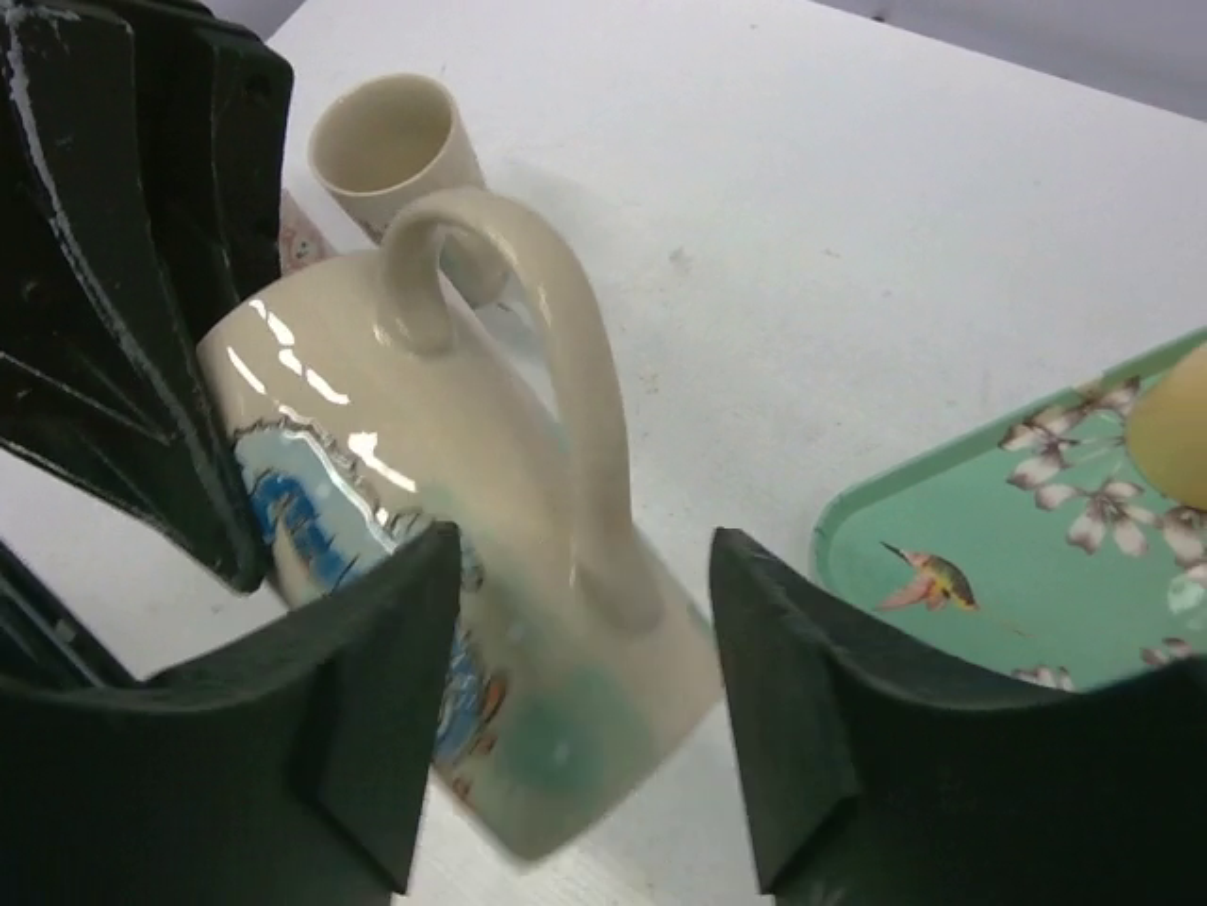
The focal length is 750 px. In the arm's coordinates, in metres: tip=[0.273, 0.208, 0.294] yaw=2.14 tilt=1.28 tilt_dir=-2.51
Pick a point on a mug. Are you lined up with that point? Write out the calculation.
Mug: pixel (474, 569)
Going straight down, the gripper lands at: (588, 548)
Gap right in the picture: about -0.025 m
Gap up in the picture: about -0.003 m
Picture right, in the arm's axes = (cos(yaw), sin(yaw)) = (cos(2.14), sin(2.14)) = (-0.539, 0.842)
Picture up, in the arm's axes = (-sin(yaw), cos(yaw)) = (-0.842, -0.539)
Move = gap right * picture right + gap up * picture up = -0.025 * (-0.539, 0.842) + (-0.003) * (-0.842, -0.539) = (0.016, -0.019) m
New position = tip + move = (0.273, 0.208) + (0.016, -0.019) = (0.289, 0.189) m
Distance to move = sqrt(0.016^2 + (-0.019)^2) = 0.025 m
Lined up (within 0.02 m)? 0.025 >= 0.02, so no
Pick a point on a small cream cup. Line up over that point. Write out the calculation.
Small cream cup: pixel (387, 142)
Going straight down, the gripper lands at: (588, 548)
Gap right in the picture: about -0.173 m
Gap up in the picture: about 0.328 m
Picture right, in the arm's axes = (cos(yaw), sin(yaw)) = (cos(2.14), sin(2.14)) = (-0.539, 0.842)
Picture up, in the arm's axes = (-sin(yaw), cos(yaw)) = (-0.842, -0.539)
Move = gap right * picture right + gap up * picture up = -0.173 * (-0.539, 0.842) + 0.328 * (-0.842, -0.539) = (-0.183, -0.322) m
New position = tip + move = (0.273, 0.208) + (-0.183, -0.322) = (0.090, -0.114) m
Distance to move = sqrt((-0.183)^2 + (-0.322)^2) = 0.370 m
Lined up to begin with (within 0.02 m)? 0.370 >= 0.02, so no
